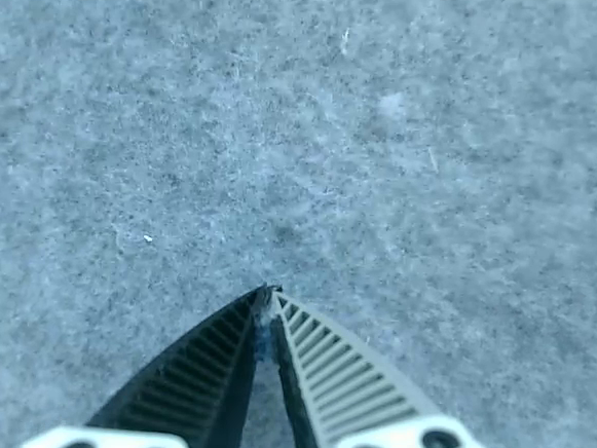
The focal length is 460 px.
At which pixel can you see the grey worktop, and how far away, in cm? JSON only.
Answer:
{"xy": [272, 108], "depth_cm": 13.4}

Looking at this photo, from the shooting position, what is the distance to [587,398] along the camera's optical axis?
0.390ft

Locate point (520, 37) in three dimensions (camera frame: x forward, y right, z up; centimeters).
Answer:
(12.6, 5.9, 5.0)

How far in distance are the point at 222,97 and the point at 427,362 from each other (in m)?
0.095

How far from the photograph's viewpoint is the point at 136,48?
0.142 m

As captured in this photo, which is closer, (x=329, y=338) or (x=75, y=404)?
(x=329, y=338)

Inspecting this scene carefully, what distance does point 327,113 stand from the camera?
0.432 feet

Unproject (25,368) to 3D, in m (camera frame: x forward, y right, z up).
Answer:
(0.140, -0.083, -0.044)

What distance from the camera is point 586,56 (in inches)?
4.87

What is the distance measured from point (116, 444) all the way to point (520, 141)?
11.7 cm

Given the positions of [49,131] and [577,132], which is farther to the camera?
[49,131]

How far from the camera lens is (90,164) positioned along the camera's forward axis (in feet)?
0.467

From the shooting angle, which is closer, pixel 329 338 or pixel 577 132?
pixel 329 338

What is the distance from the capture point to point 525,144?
12.5cm

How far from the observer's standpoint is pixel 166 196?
0.452ft

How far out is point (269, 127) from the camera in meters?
0.134

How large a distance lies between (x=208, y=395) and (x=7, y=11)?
5.48 inches
